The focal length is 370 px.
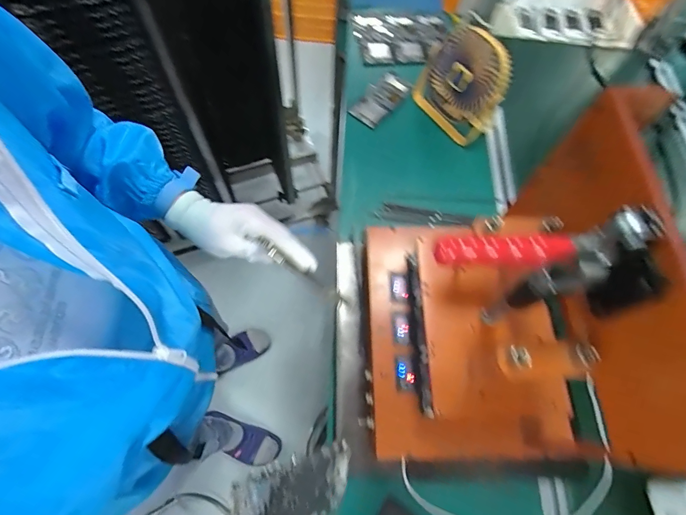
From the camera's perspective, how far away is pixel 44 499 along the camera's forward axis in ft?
0.70

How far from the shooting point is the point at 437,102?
75.3 cm

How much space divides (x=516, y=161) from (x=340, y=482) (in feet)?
3.39

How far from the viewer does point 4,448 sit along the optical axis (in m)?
0.20

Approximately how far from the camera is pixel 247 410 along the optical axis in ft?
3.89

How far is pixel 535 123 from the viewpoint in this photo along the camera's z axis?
39.28 inches

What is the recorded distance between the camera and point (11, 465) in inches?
7.80

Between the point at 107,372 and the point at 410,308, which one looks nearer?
the point at 107,372

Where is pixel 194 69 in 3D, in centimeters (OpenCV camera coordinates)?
(-38.6, -48.8, 95.2)

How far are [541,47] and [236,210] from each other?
801 mm

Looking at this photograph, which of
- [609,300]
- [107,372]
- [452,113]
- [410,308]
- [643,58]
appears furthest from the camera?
[643,58]

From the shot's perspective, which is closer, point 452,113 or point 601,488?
point 601,488

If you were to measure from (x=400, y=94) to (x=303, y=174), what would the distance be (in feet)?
2.70

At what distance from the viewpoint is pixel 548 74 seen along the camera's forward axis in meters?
0.87

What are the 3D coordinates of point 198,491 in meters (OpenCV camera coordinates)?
(-0.435, 0.705, 1.104)

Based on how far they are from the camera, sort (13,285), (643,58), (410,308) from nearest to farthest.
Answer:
1. (13,285)
2. (410,308)
3. (643,58)

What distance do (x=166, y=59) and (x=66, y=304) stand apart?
0.61 m

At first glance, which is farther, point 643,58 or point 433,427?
point 643,58

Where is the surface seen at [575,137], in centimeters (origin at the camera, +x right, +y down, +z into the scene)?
(23.0, -11.9, 36.2)

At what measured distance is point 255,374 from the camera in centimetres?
122.8

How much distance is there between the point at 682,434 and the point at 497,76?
0.55m

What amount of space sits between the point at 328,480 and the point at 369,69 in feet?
2.54

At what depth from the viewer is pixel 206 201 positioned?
17.27 inches
